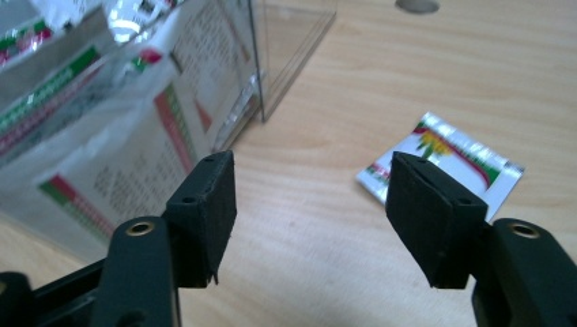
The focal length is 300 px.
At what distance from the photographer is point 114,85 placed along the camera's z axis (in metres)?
0.113

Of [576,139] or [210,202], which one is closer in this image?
[210,202]

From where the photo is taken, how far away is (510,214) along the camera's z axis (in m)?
0.169

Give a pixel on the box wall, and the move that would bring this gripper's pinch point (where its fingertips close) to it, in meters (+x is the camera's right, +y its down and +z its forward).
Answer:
[123,136], offset (-0.074, -0.017, 0.004)

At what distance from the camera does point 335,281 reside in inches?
5.81

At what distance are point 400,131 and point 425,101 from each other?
0.043m

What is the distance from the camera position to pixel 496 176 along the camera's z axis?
0.179 m

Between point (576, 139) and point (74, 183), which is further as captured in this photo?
point (576, 139)

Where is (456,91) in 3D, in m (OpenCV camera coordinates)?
(0.137, -0.058, 0.240)

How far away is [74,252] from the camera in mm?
117

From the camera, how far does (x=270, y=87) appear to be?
222 mm

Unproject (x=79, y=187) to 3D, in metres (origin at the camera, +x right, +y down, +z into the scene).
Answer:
(-0.076, 0.009, 0.107)

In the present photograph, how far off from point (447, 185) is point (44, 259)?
196 millimetres

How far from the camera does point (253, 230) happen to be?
0.544ft

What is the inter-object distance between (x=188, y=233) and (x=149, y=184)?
77 mm

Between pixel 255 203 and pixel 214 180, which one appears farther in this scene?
pixel 255 203

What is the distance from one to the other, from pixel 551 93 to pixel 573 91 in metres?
0.018

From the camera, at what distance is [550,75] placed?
0.251 meters

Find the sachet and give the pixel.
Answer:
[442, 169]
